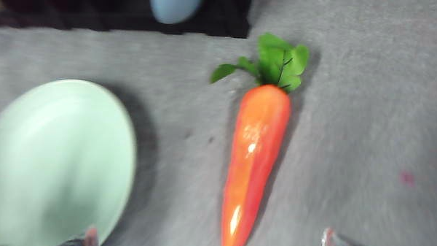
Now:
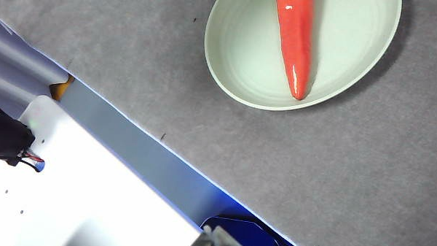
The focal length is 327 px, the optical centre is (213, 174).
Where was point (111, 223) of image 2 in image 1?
out of view
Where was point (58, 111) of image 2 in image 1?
out of view
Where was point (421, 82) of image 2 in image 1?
[179, 206]
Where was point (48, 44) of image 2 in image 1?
out of view
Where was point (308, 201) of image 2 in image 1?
out of view
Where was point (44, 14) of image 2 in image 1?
out of view
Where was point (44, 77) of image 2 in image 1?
out of view
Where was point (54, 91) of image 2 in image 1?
out of view
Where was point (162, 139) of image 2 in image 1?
out of view
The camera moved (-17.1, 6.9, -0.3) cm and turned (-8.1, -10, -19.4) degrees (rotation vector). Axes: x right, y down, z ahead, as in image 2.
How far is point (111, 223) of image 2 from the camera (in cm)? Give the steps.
Same point in image 1: out of view, so can't triangulate
Depth ≈ 39.6 cm
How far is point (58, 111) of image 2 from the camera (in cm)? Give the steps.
Same point in image 1: out of view, so can't triangulate
Depth ≈ 48.0 cm
